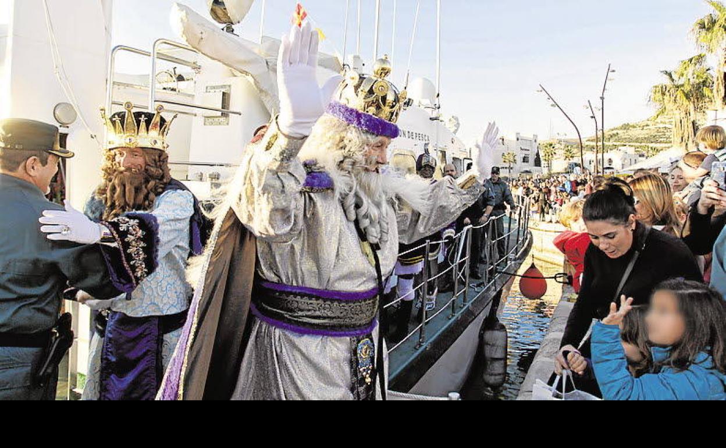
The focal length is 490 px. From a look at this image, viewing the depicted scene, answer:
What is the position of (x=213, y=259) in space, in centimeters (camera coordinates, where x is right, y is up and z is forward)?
(-52, -12, 171)

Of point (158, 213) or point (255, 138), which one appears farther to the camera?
point (158, 213)

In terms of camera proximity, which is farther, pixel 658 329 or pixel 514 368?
pixel 514 368

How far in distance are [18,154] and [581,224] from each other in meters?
3.78

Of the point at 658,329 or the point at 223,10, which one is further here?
the point at 223,10

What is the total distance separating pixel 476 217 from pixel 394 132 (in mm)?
5269

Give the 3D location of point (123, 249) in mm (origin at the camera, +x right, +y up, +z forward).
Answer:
(-982, -106, 2010)

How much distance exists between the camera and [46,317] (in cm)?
204

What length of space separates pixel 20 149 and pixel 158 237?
655 mm

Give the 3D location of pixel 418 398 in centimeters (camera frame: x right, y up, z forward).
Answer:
(27, -85, 239)

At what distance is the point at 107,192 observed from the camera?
2.50 meters

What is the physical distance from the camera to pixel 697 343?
2.01 metres

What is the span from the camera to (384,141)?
6.89 ft

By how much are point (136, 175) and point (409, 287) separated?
2.90 meters

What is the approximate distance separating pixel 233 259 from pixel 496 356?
4713 millimetres

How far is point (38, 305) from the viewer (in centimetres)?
200

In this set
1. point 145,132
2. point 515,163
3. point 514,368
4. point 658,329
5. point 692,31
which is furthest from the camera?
point 515,163

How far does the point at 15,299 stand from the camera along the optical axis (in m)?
1.94

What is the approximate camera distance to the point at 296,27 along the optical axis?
4.61 feet

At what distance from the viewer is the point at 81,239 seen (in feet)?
6.12

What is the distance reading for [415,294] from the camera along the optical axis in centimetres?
575

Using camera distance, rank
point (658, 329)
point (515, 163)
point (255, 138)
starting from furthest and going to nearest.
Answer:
point (515, 163)
point (658, 329)
point (255, 138)

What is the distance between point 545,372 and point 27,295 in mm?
4059
